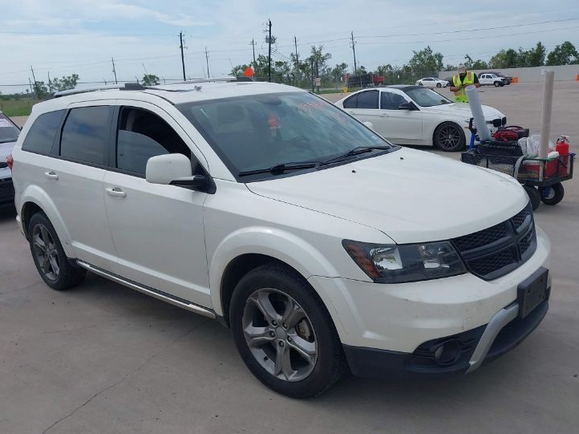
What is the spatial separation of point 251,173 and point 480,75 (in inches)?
2382

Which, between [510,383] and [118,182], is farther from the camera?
[118,182]

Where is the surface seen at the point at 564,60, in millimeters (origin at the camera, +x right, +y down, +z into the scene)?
(35055, -19894, 76239)

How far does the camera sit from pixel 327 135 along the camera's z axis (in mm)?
4425

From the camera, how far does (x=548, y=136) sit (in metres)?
7.24

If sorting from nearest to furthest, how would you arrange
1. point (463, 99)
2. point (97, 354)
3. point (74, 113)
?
1. point (97, 354)
2. point (74, 113)
3. point (463, 99)

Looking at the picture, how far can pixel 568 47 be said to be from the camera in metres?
76.3

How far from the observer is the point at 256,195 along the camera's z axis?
3.55m

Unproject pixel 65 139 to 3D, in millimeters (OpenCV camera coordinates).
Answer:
(-1932, -670, 5188)

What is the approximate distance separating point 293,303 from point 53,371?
6.29 ft

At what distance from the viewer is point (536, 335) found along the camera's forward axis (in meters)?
4.19

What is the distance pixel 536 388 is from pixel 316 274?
61.1 inches

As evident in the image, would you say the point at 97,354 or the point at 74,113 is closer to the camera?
the point at 97,354

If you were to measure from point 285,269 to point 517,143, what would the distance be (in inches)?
220

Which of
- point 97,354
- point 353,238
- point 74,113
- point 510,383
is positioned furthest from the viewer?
point 74,113

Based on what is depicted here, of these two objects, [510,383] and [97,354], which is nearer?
[510,383]

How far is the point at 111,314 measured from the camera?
16.7ft

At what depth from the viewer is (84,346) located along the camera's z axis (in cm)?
451

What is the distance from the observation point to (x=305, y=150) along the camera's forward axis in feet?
13.7

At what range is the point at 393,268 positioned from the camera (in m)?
3.01

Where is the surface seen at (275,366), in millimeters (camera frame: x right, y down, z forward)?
(-85, 904, 3608)

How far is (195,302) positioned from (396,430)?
1576mm

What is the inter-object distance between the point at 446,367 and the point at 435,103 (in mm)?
11116
